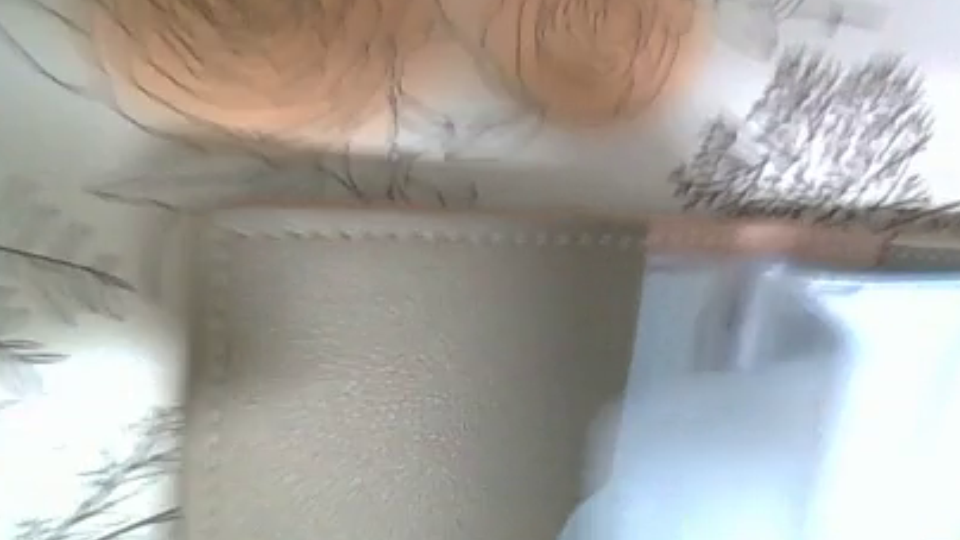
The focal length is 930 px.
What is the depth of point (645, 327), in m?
0.139
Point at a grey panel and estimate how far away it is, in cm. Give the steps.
Location: (402, 417)
Edges: (185, 503), (562, 524)
Span in the image = √((562 − 185)² + (524 − 503)²) = 378 px
True span ≈ 5.4 cm
Distance from the camera = focal length × true span / span in the image = 930 × 5.4 / 378 = 13.3 cm
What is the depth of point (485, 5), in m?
0.116
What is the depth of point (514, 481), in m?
0.141
